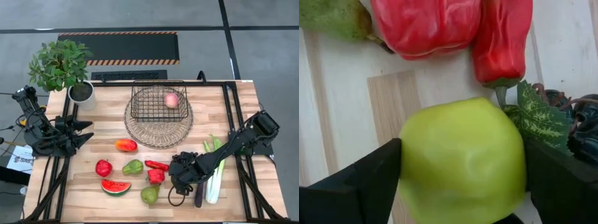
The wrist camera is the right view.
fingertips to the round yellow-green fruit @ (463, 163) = 2.9 cm
